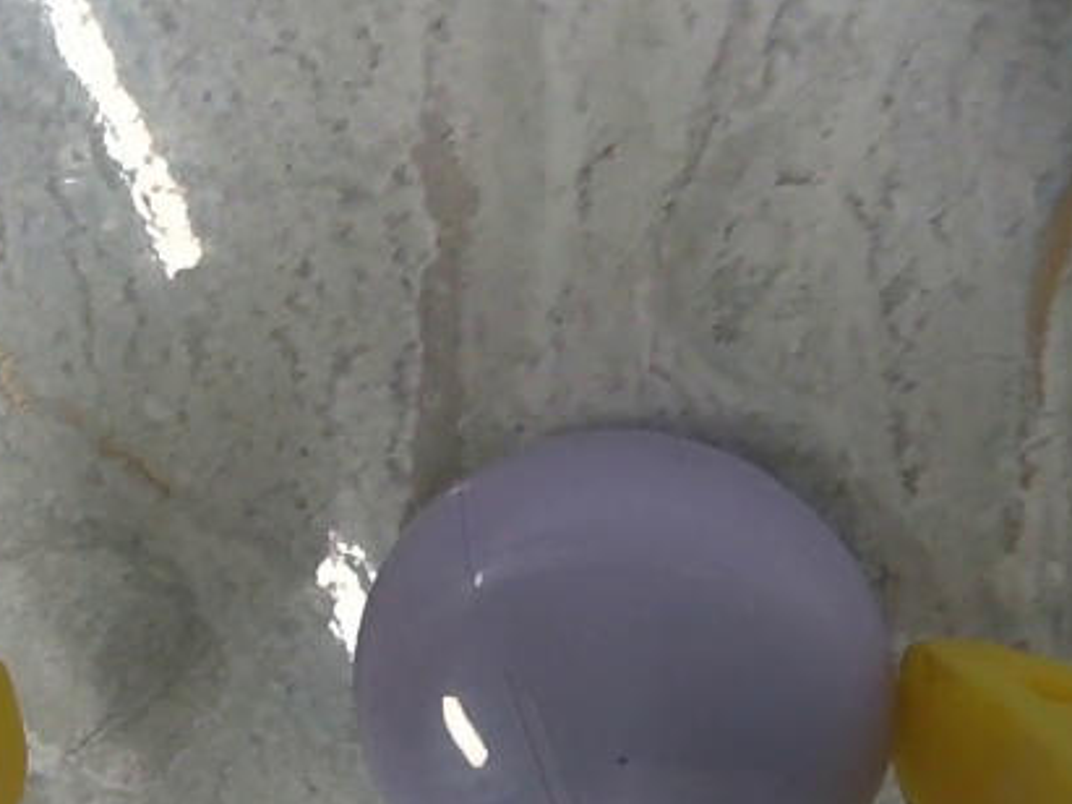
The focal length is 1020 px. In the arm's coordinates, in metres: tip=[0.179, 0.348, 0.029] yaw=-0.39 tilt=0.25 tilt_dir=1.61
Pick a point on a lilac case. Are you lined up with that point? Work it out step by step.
Lilac case: at (622, 690)
Going straight down, the gripper lands at: (455, 697)
Error right in the image ≈ 0.016 m
Error up in the image ≈ 0.004 m
Image right, in the arm's axes = (cos(yaw), sin(yaw)) = (cos(-0.39), sin(-0.39)) = (0.925, -0.380)
Image up, in the arm's axes = (-sin(yaw), cos(yaw)) = (0.380, 0.925)
Move = error right * image right + error up * image up = 0.016 * (0.925, -0.380) + 0.004 * (0.380, 0.925) = (0.016, -0.002) m
Target = tip + move = (0.179, 0.348) + (0.016, -0.002) = (0.195, 0.346) m
Distance to move = sqrt(0.016^2 + (-0.002)^2) = 0.016 m
Lined up (within 0.02 m)? 0.016 < 0.02, so yes
